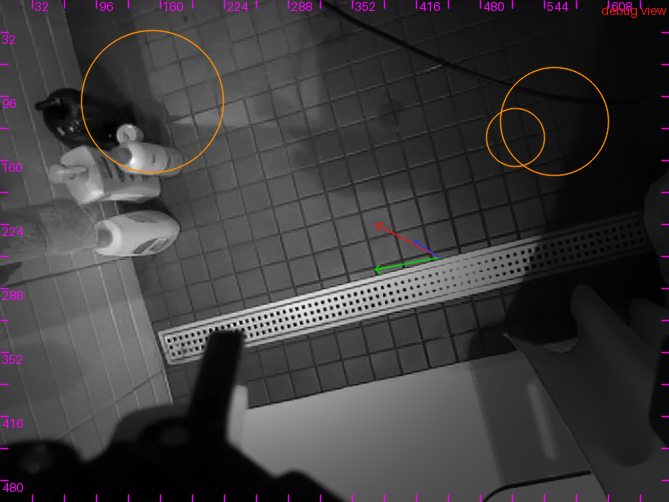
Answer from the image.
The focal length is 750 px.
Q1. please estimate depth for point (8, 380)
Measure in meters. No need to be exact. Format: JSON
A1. {"answer_m": 1.0}

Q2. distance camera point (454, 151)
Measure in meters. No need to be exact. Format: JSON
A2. {"answer_m": 1.4}

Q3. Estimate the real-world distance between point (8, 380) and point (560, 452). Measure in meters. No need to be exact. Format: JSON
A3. {"answer_m": 0.9}

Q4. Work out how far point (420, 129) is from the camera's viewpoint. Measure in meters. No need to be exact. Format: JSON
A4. {"answer_m": 1.4}

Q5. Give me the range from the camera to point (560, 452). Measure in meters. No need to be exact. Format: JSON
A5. {"answer_m": 1.4}

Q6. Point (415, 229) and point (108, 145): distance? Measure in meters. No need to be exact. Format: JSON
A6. {"answer_m": 0.6}

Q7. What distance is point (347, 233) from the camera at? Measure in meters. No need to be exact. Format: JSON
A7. {"answer_m": 1.4}

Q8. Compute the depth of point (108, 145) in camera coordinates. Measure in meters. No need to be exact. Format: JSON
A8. {"answer_m": 1.4}

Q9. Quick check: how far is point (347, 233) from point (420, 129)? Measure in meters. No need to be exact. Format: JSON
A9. {"answer_m": 0.2}

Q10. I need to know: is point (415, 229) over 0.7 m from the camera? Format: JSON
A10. {"answer": true}

